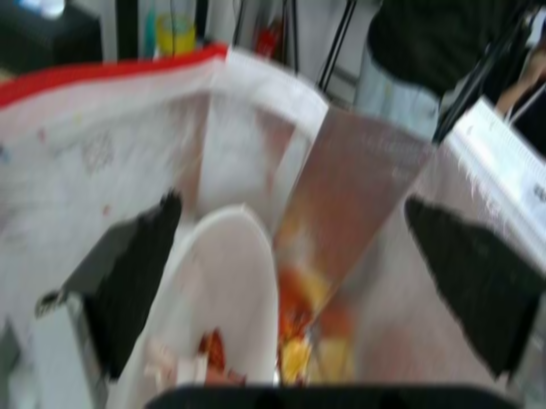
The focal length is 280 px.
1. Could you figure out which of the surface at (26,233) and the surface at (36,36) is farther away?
The surface at (36,36).
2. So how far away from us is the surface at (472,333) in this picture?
Approx. 3.6 inches.
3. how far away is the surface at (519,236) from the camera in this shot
Approx. 7.2 inches.
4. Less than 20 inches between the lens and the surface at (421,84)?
Nope.
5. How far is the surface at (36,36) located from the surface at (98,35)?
Approx. 4.3 inches.
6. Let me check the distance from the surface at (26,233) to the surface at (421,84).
Approx. 37.9 inches.
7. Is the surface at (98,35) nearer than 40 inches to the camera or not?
Yep.
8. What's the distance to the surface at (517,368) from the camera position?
Approx. 3.0 inches.
